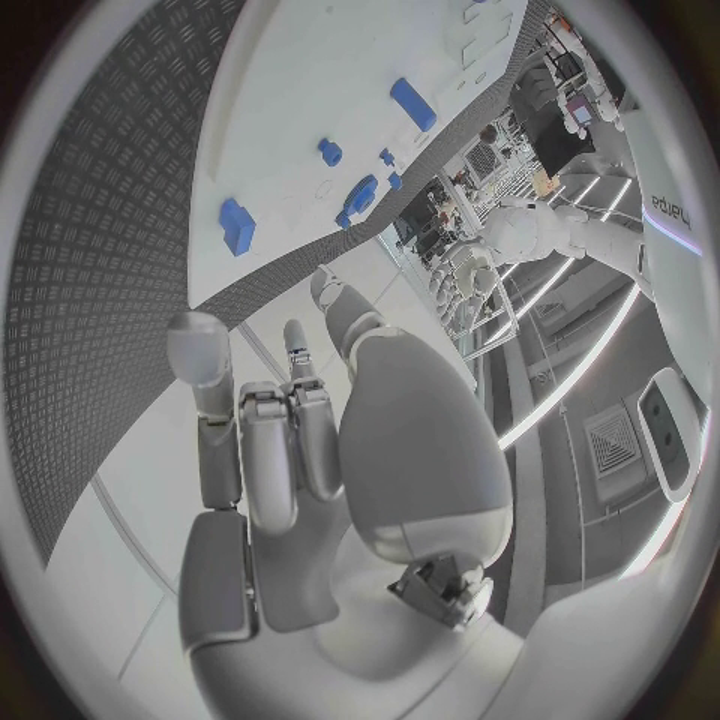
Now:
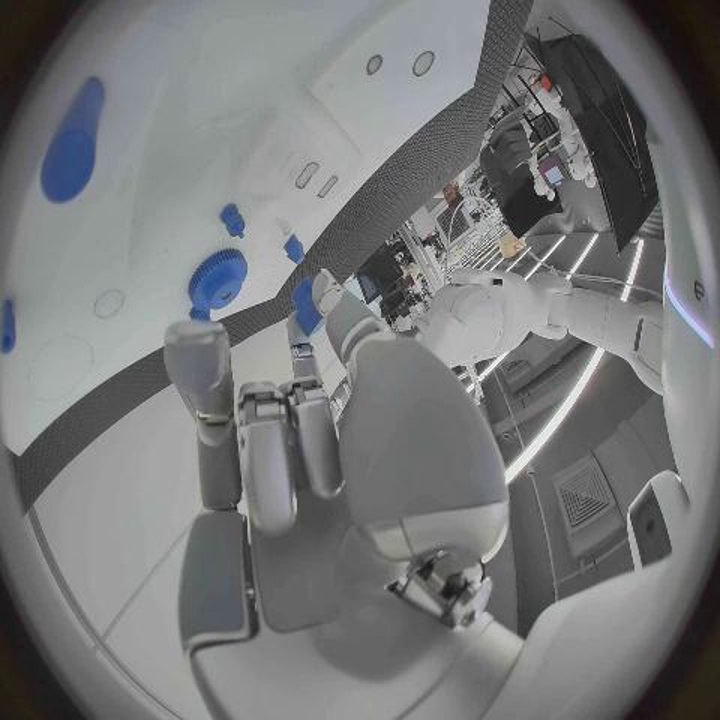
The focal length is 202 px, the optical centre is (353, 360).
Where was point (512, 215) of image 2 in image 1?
[543, 151]
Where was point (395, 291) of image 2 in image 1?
[430, 231]
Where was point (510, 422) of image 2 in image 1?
[545, 364]
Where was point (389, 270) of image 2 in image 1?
[423, 211]
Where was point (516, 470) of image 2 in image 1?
[548, 407]
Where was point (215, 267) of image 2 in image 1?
[362, 188]
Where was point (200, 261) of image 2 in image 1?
[353, 184]
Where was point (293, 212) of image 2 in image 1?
[398, 159]
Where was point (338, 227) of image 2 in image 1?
[409, 170]
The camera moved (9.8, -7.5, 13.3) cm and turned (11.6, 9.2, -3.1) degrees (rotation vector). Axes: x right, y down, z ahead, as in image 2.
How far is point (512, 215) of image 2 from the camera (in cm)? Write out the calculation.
Same point in image 1: (543, 151)
Lens distortion: too large to triangulate
Depth ≈ 193.2 cm
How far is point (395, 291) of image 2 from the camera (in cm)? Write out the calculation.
Same point in image 1: (430, 231)
Lens distortion: too large to triangulate
Depth ≈ 167.8 cm
